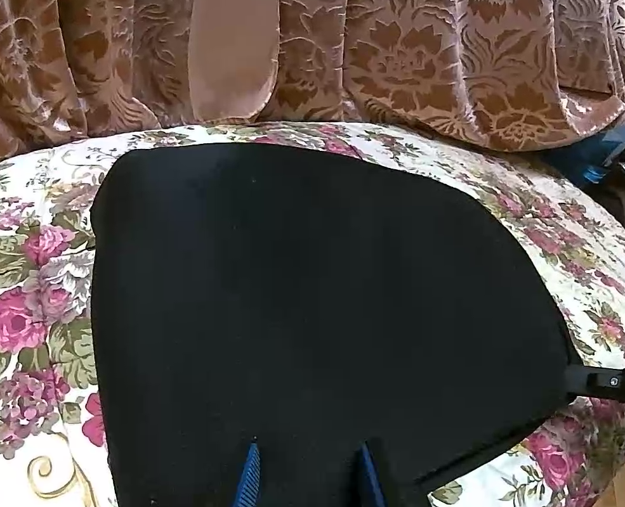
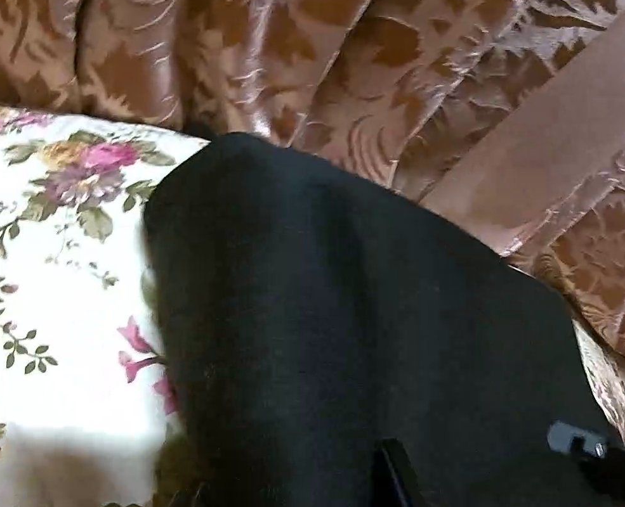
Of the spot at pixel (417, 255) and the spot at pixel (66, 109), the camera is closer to the spot at pixel (417, 255).
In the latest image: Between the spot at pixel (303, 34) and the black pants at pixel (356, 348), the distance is 19.5 centimetres.
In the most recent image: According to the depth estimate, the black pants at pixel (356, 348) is 12.0 centimetres from the camera.
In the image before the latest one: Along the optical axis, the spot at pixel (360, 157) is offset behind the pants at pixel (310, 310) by 37.2 centimetres.
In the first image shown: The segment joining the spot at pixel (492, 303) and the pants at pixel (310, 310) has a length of 11.4 centimetres.
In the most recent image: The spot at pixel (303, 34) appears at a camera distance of 21.6 centimetres.
